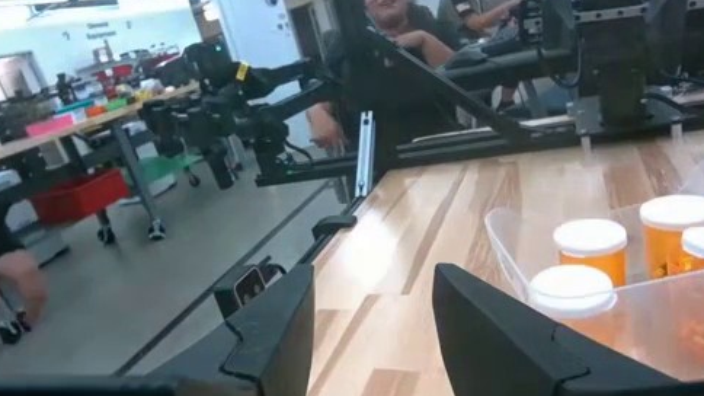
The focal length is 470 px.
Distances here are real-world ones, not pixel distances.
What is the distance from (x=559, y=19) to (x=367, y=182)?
1.138 ft

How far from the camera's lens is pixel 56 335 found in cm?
248.5

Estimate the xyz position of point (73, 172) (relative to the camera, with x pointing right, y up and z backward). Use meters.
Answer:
(-2.012, 0.183, -3.303)

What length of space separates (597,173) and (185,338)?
1.984 meters

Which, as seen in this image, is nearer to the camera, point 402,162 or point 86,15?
point 402,162

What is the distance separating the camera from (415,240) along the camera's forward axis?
553 millimetres

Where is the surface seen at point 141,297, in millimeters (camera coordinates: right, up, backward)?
(-1201, -568, -2630)

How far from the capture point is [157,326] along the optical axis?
2279 millimetres

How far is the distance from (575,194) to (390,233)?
220mm

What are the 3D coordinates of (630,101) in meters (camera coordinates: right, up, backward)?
(0.378, 0.132, -0.658)

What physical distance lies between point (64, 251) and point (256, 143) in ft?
12.183

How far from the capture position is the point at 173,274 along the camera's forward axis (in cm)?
282.3

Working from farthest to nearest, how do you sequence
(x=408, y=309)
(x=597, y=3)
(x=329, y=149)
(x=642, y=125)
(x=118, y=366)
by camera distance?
(x=118, y=366) > (x=329, y=149) > (x=642, y=125) > (x=597, y=3) > (x=408, y=309)

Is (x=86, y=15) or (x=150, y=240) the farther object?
(x=86, y=15)

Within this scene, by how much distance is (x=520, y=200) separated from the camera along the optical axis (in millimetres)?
588

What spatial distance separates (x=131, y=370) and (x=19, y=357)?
0.840m

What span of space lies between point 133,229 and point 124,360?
79.99 inches

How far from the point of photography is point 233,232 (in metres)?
3.255

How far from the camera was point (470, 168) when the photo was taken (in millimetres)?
740

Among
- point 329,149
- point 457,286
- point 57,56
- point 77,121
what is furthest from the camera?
point 57,56

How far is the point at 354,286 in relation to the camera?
495 mm

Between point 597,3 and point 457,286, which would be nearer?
point 457,286

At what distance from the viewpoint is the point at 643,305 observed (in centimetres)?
25.7
